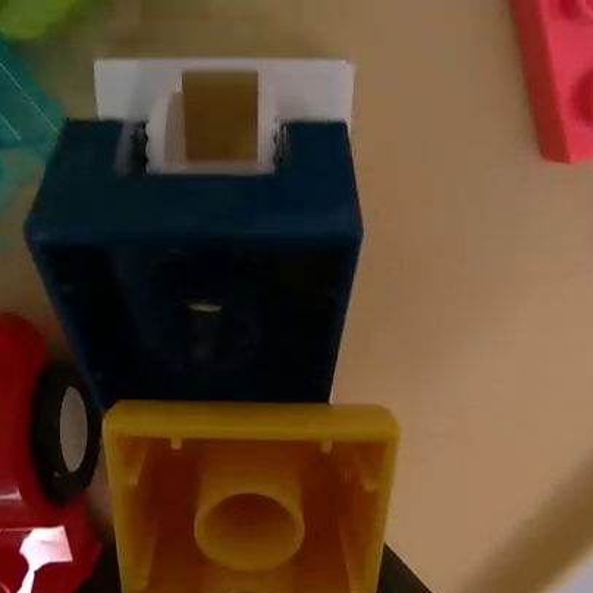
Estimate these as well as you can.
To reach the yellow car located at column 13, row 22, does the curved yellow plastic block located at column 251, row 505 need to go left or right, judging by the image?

left

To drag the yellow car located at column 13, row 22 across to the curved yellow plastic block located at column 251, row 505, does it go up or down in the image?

down

